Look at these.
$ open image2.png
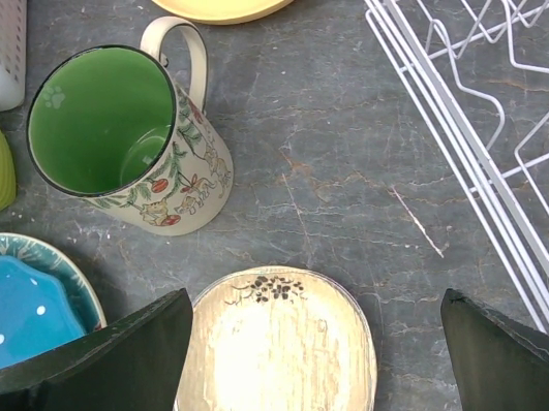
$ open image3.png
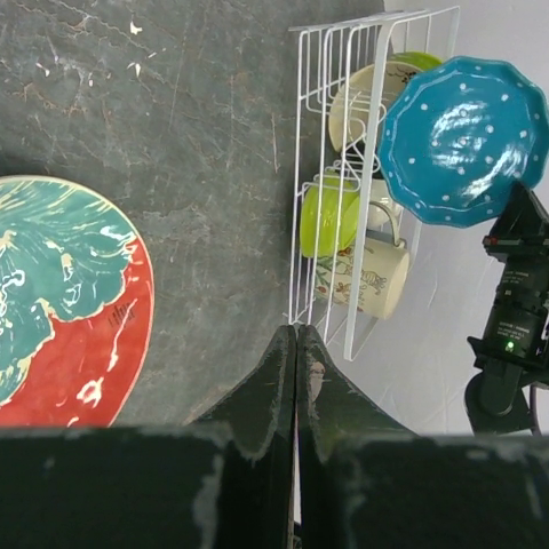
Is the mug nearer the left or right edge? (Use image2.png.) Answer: left
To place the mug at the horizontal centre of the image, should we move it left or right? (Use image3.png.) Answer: left
